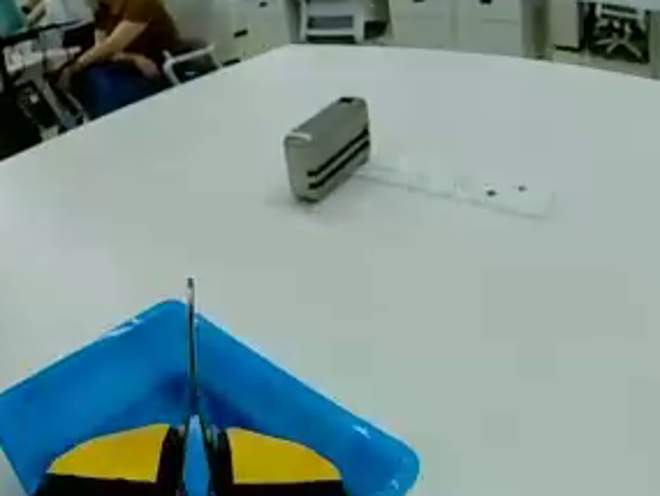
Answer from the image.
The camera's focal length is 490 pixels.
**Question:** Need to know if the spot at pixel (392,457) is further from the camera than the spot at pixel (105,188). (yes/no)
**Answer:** no

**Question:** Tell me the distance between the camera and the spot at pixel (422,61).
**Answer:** 0.885 m

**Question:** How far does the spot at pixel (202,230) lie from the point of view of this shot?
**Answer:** 0.421 m

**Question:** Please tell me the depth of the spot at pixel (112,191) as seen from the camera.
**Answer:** 0.503 m

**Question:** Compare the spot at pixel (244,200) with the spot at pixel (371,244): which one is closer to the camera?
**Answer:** the spot at pixel (371,244)

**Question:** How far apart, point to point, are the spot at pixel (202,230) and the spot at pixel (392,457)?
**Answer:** 0.299 m

